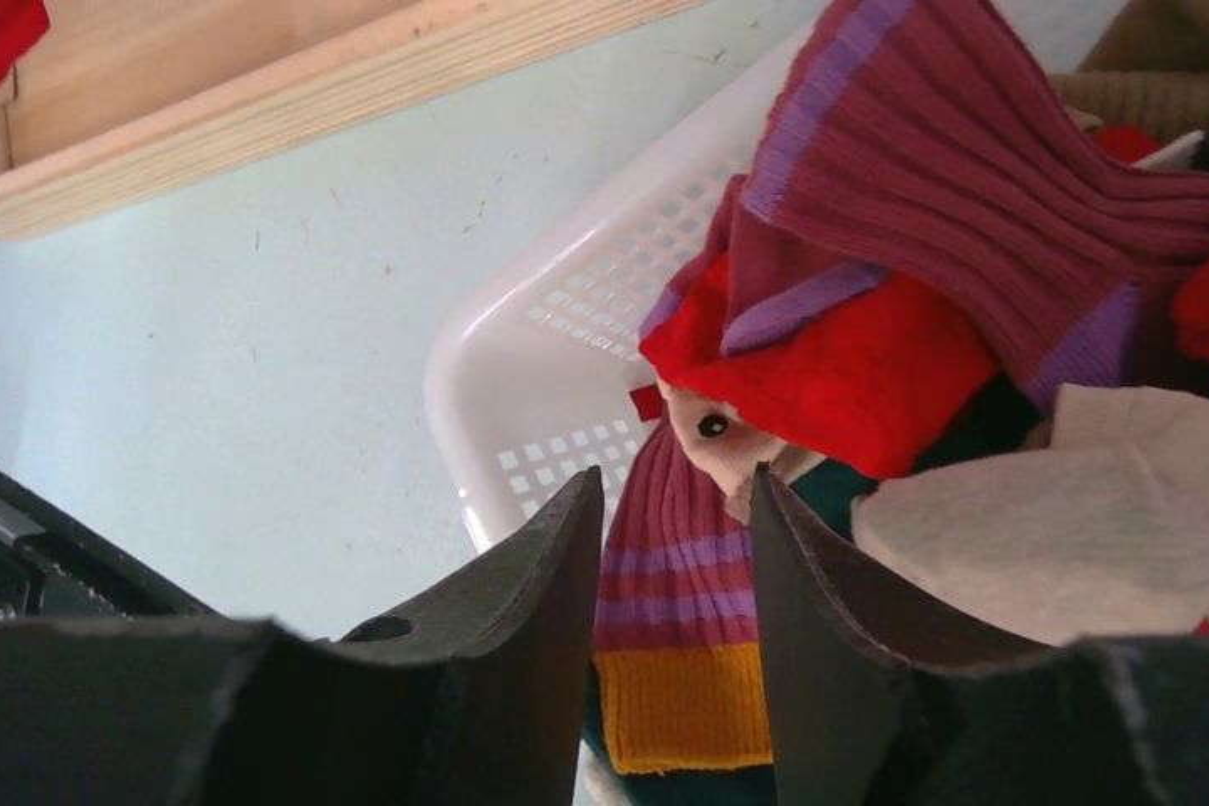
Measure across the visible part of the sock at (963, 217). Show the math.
Real span ≈ 11.9 cm
Edges: (770, 119), (1168, 322)
Span in the image = √((1168 − 770)² + (322 − 119)²) = 447 px
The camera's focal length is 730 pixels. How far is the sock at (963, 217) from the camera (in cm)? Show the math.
Distance = focal length × real span / span in the image = 730 × 11.9 / 447 = 19.4 cm
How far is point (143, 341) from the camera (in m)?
0.480
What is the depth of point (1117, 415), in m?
0.178
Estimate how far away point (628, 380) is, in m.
0.324
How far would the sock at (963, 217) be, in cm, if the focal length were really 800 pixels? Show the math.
Distance = focal length × real span / span in the image = 800 × 11.9 / 447 = 21.3 cm
